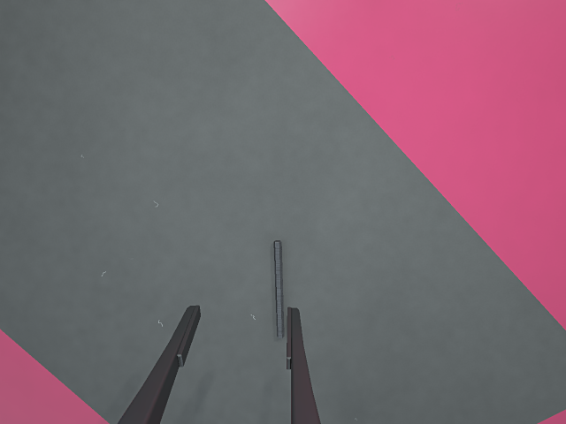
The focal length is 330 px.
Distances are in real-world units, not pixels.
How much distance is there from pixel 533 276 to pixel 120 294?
0.24 m

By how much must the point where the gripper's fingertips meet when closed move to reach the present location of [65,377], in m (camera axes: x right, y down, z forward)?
(-0.143, 0.081, 0.109)

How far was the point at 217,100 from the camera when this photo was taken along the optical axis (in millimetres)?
172

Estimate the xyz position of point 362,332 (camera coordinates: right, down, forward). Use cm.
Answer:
(4.7, 7.2, 19.7)

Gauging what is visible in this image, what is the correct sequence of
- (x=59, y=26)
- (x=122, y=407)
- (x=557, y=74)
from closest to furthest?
(x=557, y=74) → (x=59, y=26) → (x=122, y=407)

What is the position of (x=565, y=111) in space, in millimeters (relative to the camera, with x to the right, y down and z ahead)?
(129, -46, 151)

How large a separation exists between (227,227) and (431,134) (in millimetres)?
118

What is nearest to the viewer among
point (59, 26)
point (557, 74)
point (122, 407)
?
point (557, 74)

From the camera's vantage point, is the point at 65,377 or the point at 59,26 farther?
the point at 65,377

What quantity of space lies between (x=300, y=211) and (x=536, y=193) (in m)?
0.12

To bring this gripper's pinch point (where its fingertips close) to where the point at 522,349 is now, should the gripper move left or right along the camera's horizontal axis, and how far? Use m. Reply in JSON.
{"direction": "right", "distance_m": 0.149}

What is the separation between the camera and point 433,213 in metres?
0.17

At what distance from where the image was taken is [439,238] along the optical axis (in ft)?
0.57

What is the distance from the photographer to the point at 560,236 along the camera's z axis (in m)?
0.17

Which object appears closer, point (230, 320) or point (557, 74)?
point (557, 74)

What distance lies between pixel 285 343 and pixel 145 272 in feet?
0.32

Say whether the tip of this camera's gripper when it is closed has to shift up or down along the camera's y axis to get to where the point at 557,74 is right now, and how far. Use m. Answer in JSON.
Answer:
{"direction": "up", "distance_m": 0.101}

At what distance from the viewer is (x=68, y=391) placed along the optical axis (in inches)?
9.69

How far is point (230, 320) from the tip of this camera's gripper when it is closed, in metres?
0.08

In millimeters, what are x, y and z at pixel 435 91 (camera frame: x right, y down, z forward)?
(72, -57, 157)

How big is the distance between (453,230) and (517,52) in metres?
0.09

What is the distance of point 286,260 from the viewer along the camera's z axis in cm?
19.1

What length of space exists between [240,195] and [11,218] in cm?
15.2

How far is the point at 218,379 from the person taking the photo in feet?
0.73

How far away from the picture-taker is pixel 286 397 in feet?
0.72

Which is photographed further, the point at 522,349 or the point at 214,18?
the point at 522,349

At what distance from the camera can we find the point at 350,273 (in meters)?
0.19
